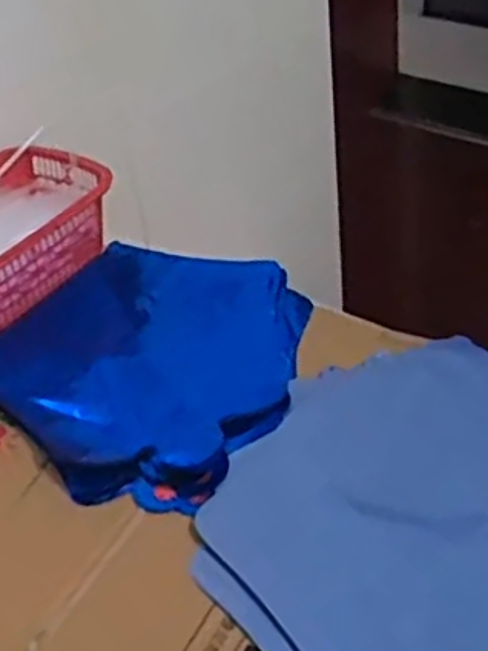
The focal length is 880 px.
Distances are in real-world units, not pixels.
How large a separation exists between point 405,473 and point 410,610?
0.321ft

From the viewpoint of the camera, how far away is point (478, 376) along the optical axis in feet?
2.163

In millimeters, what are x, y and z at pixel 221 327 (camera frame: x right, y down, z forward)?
(-17, 1, 714)

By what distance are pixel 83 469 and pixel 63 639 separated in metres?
0.111

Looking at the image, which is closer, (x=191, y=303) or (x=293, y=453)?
(x=293, y=453)

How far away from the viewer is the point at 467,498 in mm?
586

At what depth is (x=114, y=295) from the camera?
2.536 ft

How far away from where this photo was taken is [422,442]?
24.42 inches

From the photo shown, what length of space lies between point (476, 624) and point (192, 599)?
16.5cm

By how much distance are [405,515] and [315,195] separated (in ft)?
3.267

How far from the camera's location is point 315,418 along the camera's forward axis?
2.141ft

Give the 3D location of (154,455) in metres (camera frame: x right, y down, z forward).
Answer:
(-0.059, 0.085, 0.614)

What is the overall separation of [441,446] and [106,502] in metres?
0.228

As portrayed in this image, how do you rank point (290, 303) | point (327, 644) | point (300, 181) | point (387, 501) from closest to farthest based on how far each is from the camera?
point (327, 644), point (387, 501), point (290, 303), point (300, 181)

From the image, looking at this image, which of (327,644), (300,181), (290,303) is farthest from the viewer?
(300,181)

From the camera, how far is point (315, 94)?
55.34 inches

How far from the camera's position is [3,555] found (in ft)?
1.970

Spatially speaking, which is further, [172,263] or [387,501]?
[172,263]

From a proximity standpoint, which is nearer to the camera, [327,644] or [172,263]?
[327,644]

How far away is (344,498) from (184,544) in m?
0.113

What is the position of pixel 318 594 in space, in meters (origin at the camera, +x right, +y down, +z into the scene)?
(0.046, 0.160, 0.555)

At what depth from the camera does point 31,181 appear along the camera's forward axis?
84.3 centimetres

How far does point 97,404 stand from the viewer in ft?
2.159
